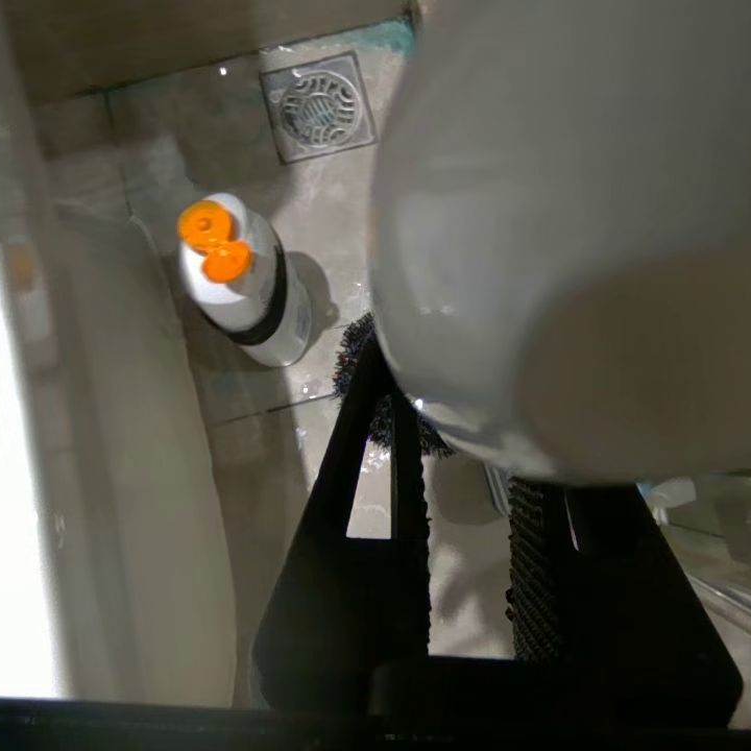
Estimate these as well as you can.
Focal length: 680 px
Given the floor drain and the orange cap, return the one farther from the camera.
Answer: The more distant is the floor drain.
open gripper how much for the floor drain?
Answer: I'd estimate 9.7 cm.
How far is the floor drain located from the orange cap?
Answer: Somewhere around 36.2 cm.
